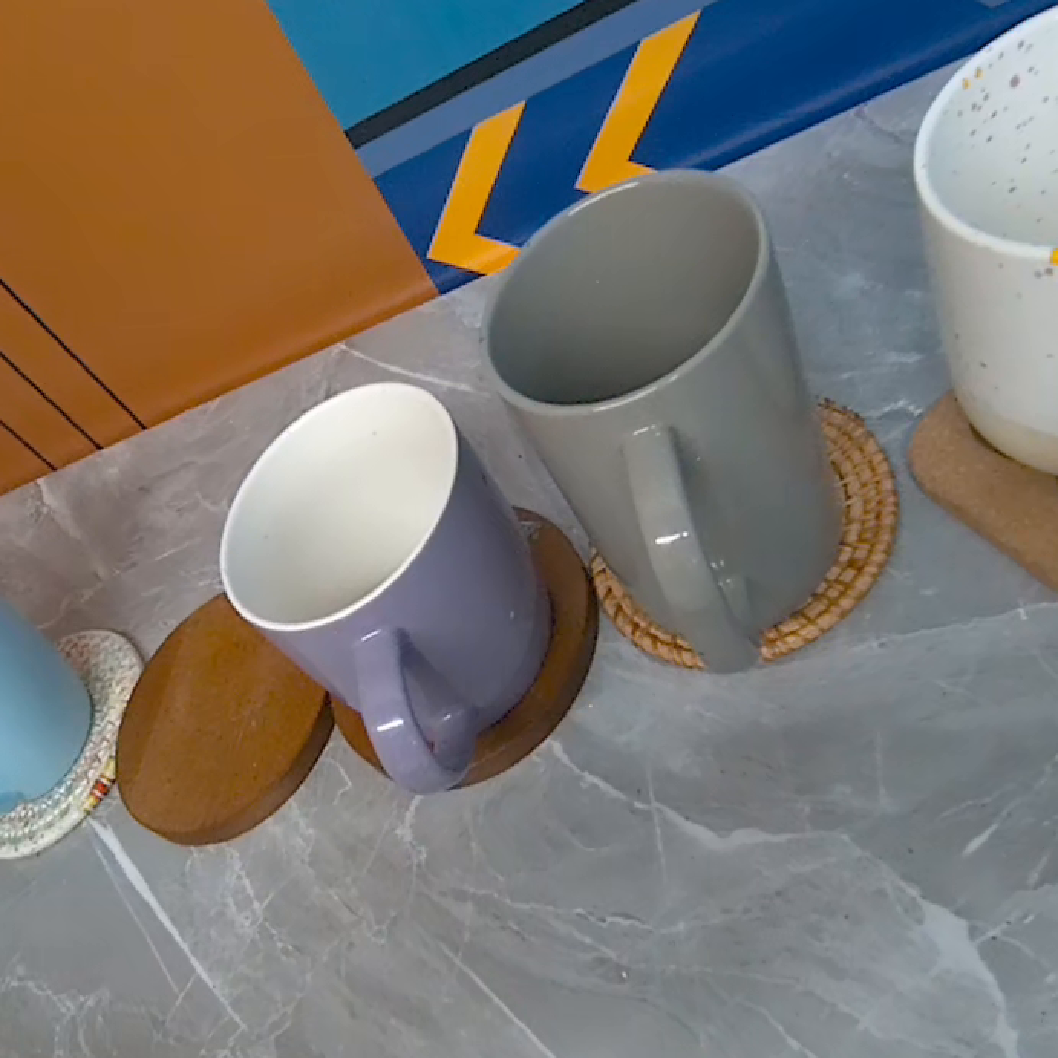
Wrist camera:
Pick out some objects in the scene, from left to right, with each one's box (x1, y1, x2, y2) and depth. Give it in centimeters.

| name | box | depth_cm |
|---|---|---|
| round wooden coaster | [115, 596, 332, 845] | 42.2 |
| purple mug | [220, 383, 551, 793] | 36.1 |
| round wooden coaster | [334, 508, 596, 785] | 36.1 |
| gray mug | [484, 171, 842, 671] | 31.4 |
| woven round coaster | [591, 400, 899, 669] | 34.8 |

